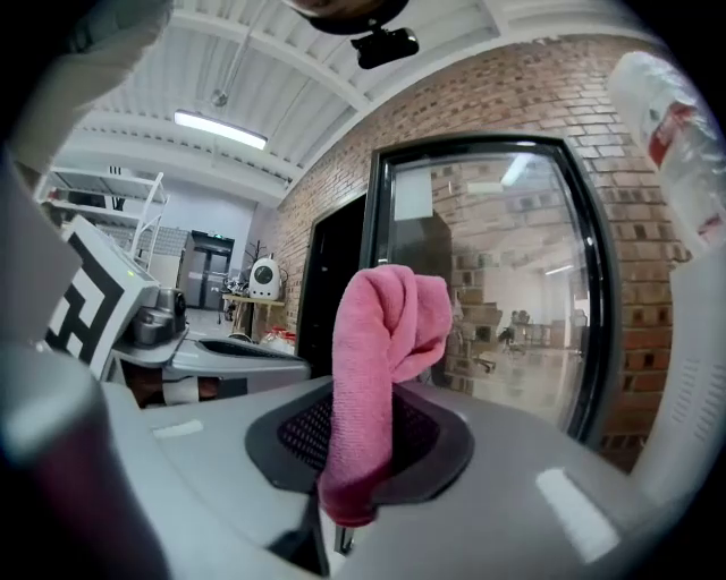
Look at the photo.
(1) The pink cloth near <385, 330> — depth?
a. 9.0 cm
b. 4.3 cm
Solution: a. 9.0 cm
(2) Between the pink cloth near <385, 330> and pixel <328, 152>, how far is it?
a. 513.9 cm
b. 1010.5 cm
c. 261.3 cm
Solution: c. 261.3 cm
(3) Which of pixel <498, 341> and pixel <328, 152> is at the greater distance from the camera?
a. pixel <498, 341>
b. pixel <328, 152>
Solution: b. pixel <328, 152>
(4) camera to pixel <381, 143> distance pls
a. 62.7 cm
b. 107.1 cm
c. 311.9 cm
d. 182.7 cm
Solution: b. 107.1 cm
